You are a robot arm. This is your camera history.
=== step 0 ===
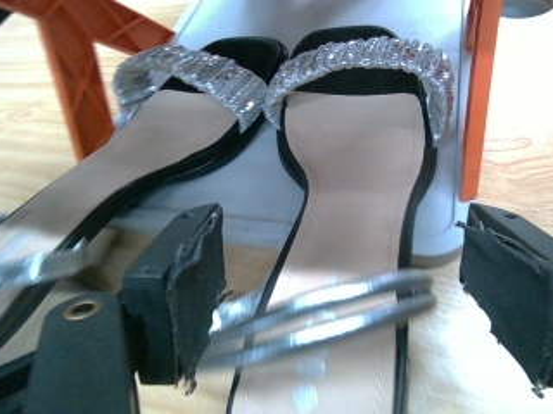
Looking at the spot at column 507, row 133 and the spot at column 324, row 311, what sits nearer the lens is the spot at column 324, row 311.
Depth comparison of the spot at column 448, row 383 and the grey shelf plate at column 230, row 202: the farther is the grey shelf plate at column 230, row 202.
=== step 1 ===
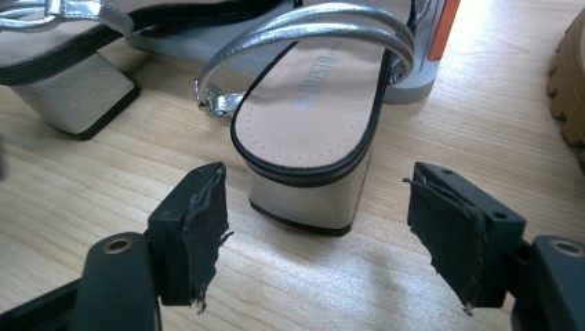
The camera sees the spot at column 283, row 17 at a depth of 10 centimetres.
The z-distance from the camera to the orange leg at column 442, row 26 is 17 centimetres.
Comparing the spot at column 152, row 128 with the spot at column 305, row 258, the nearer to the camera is the spot at column 305, row 258.
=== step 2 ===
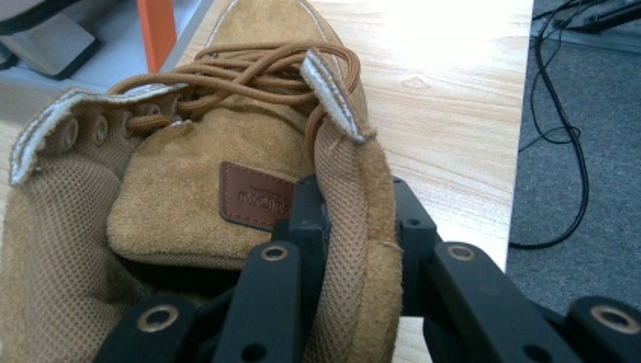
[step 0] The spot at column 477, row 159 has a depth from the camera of 16 centimetres.
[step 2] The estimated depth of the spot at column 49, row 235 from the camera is 8 centimetres.
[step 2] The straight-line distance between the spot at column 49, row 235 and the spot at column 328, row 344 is 7 centimetres.
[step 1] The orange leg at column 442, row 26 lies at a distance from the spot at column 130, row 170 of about 20 centimetres.
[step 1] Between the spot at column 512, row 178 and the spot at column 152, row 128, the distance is 20 centimetres.
